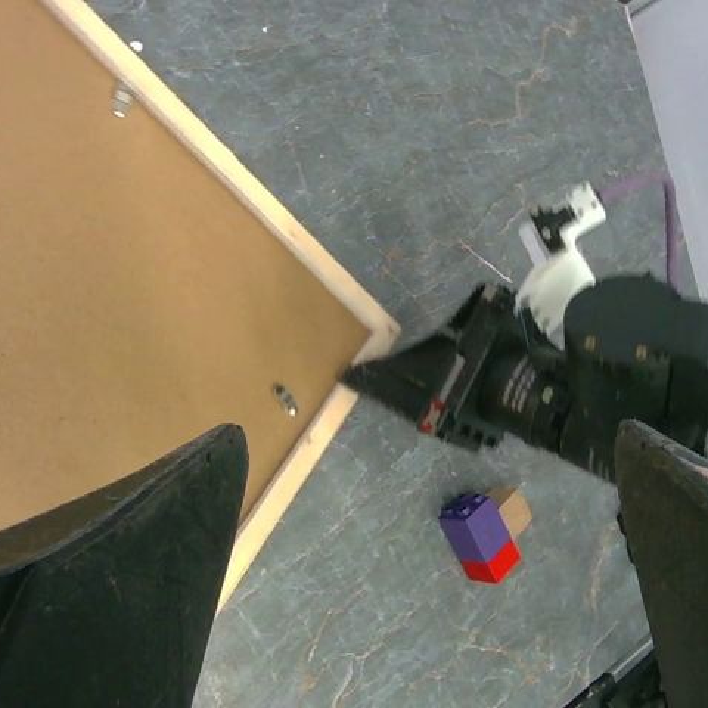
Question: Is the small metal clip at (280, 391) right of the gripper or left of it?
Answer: Left, judging by the image.

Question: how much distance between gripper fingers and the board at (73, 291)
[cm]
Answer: Around 28.0 cm to the board at (73, 291).

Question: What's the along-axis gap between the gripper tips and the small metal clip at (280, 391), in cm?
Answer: Estimated 16.4 cm.

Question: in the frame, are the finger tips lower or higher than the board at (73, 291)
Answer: The finger tips are lower in the frame.

